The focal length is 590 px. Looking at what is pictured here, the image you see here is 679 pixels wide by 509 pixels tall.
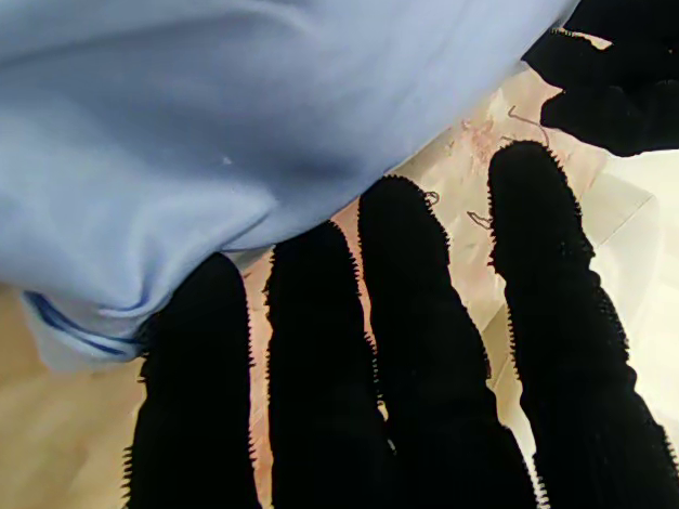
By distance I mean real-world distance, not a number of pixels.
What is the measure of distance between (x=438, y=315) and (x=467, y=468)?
28 millimetres

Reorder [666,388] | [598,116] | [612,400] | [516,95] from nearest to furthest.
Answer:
[612,400] → [598,116] → [516,95] → [666,388]

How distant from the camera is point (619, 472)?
0.260 ft

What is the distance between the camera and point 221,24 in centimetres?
9.1

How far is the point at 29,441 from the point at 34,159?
0.104m

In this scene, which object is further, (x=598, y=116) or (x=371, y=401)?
(x=598, y=116)

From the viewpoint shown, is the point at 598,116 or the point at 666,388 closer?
the point at 598,116

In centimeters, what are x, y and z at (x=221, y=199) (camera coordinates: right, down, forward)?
(-1.9, -1.0, 10.8)

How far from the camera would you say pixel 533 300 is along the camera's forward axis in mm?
101

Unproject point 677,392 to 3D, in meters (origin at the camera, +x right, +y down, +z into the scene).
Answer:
(0.298, 0.124, 0.481)

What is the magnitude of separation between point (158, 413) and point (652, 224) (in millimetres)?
660

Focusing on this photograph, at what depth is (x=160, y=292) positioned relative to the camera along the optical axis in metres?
0.116

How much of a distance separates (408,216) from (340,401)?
0.040 metres

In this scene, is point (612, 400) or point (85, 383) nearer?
point (612, 400)

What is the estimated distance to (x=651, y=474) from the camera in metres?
0.079

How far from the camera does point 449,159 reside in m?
0.317

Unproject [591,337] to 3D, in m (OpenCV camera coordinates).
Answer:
(0.041, 0.014, 0.092)

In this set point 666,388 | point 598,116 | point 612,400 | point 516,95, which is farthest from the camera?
point 666,388

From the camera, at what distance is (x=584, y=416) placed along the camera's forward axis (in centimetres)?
8.5

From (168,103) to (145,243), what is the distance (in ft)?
0.092

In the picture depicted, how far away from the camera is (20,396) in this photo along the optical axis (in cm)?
16.5

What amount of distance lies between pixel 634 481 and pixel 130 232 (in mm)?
90

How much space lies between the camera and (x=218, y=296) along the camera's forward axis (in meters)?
0.117
